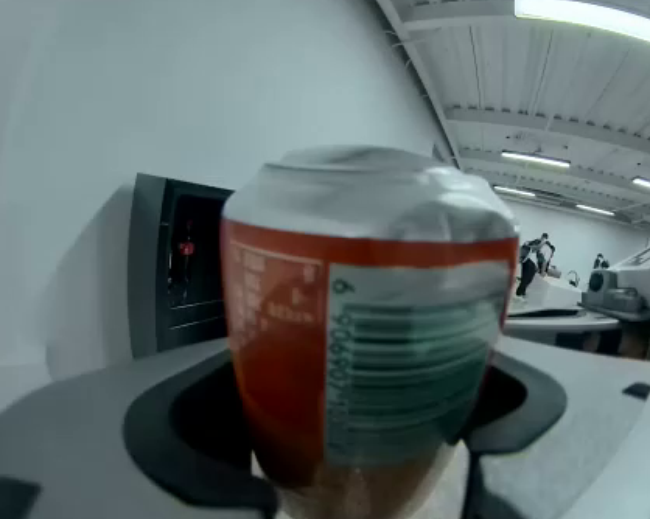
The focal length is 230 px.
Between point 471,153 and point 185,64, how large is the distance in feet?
16.130

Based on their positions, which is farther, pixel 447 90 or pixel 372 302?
pixel 447 90

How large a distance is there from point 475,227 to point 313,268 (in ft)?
0.168

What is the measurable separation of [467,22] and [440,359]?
2273 mm

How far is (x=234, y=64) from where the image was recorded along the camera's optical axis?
0.814 metres

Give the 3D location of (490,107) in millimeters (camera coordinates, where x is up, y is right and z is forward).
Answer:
(2062, 2272, 2338)

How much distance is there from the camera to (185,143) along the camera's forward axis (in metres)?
0.818

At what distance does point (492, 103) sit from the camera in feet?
7.250

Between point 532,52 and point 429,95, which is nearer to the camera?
point 532,52

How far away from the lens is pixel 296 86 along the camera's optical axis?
110.2 cm

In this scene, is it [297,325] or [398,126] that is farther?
[398,126]

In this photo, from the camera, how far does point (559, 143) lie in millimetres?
2258

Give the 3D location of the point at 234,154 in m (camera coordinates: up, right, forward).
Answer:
(0.475, -0.434, 1.001)

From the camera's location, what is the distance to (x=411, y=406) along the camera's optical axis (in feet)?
0.247

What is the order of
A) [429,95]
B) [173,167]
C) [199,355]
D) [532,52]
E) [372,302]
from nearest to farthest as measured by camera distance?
[372,302]
[199,355]
[173,167]
[532,52]
[429,95]

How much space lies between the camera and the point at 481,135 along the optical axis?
10.228 ft

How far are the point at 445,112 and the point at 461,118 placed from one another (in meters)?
0.260

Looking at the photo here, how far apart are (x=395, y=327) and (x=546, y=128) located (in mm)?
3779

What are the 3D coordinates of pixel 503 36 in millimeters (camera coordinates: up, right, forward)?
(1940, 1536, 1140)

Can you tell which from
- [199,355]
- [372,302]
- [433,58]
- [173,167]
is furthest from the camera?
[433,58]

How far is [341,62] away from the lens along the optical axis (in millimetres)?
1276

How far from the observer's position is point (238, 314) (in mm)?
87

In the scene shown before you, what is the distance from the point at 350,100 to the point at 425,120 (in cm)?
189.3
